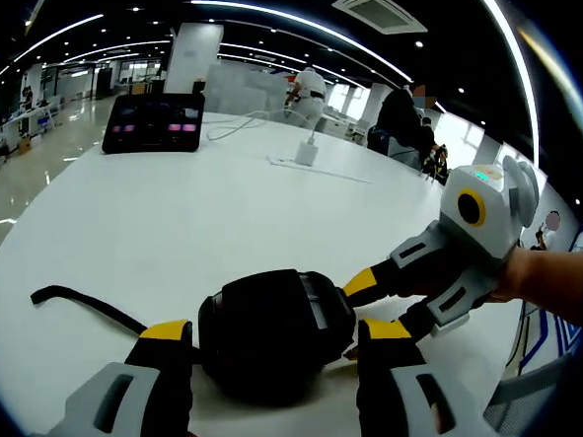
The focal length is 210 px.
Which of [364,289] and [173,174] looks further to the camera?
[173,174]

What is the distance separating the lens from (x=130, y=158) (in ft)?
1.017

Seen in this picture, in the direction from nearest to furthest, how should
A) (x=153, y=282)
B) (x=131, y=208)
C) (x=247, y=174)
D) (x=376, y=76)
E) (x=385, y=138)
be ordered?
(x=153, y=282), (x=131, y=208), (x=247, y=174), (x=385, y=138), (x=376, y=76)

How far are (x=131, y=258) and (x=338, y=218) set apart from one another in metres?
0.298

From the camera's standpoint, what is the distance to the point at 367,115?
5324 millimetres

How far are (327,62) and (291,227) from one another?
647.6cm

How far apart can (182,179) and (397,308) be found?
35.9 centimetres

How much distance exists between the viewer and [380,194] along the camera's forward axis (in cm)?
51.9

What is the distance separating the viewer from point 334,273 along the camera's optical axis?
230 mm

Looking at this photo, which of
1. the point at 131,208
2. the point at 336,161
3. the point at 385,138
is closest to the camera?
the point at 131,208

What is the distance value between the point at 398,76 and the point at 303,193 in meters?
5.814

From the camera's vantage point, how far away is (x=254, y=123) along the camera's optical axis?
81.5 centimetres

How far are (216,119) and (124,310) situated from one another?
30.86 inches

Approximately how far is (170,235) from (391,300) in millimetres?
267

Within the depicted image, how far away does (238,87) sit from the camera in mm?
894

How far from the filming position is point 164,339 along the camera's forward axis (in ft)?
0.231

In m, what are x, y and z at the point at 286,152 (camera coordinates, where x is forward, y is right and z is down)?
(0.567, -0.013, -0.187)

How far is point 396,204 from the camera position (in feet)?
1.650

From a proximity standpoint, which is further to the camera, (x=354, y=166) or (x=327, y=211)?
(x=354, y=166)

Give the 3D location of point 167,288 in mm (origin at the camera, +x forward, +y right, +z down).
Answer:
(149, -107, 60)

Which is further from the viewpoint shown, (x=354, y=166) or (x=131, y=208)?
(x=354, y=166)

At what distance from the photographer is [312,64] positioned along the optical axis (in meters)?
4.910

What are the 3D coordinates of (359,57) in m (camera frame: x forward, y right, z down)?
(3.785, 1.720, -3.967)
